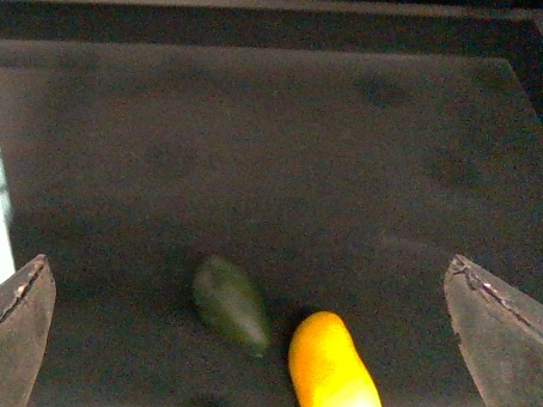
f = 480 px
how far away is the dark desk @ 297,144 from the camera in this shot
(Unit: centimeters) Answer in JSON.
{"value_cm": 58.0}
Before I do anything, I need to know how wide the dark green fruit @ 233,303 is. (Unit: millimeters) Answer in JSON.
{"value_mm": 53}
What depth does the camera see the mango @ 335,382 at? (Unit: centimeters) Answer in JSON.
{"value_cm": 37.6}
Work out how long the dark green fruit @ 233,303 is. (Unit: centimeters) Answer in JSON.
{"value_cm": 8.5}
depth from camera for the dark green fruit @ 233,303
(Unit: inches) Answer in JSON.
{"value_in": 16.6}
